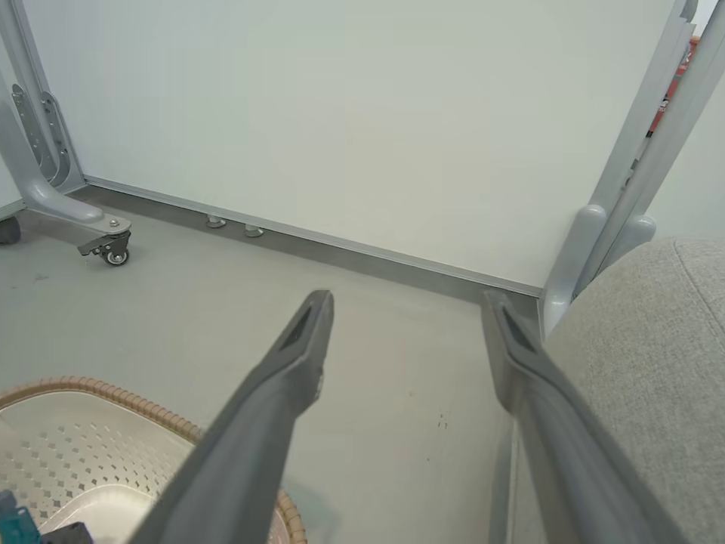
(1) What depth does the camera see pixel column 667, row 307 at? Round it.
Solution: 0.19 meters.
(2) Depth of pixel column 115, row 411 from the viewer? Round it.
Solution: 0.31 meters.
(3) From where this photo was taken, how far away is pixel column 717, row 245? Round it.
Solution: 0.22 meters.
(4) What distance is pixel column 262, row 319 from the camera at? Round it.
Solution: 0.59 meters.
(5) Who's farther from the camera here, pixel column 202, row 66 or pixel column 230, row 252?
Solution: Pixel column 230, row 252.
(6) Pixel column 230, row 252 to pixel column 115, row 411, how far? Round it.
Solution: 0.45 meters.
